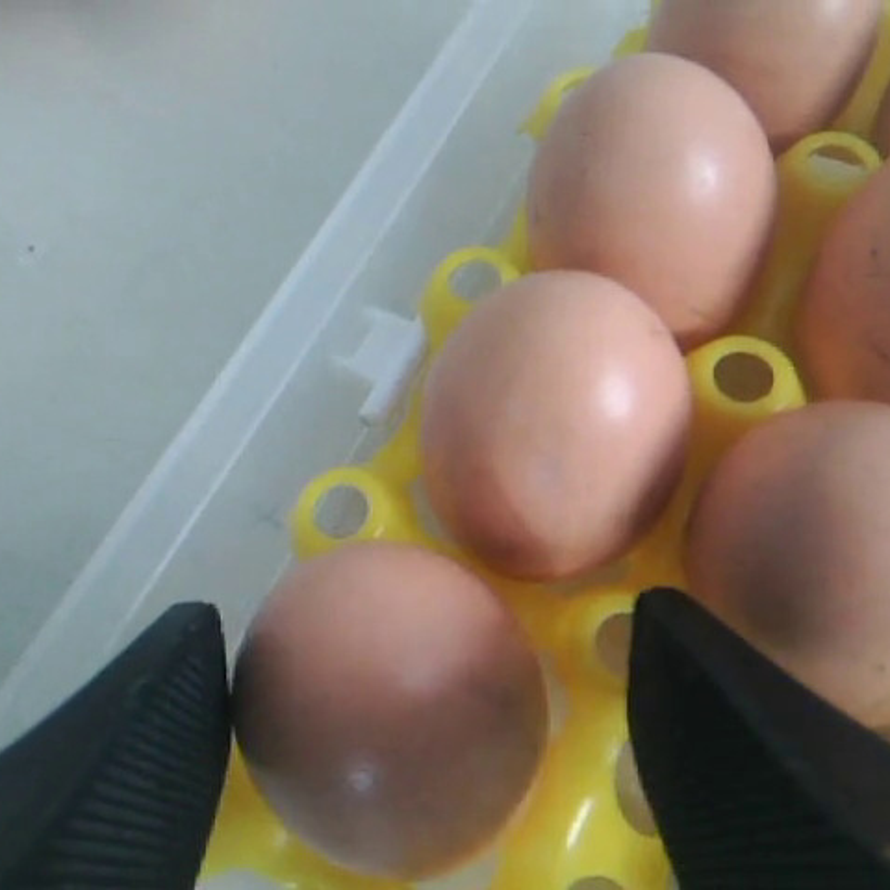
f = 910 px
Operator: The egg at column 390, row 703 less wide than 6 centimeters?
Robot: yes
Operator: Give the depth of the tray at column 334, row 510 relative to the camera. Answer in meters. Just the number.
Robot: 0.16
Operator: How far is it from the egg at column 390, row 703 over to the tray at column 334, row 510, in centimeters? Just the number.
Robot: 5
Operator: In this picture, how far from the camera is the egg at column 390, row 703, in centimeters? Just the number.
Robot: 11
